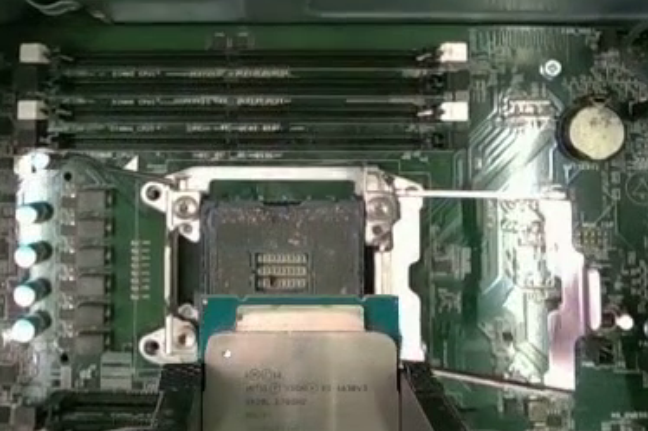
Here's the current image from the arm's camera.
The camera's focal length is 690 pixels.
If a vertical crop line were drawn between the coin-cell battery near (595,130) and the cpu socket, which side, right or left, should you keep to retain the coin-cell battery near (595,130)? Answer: right
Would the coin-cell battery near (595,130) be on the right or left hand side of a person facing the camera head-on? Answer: left
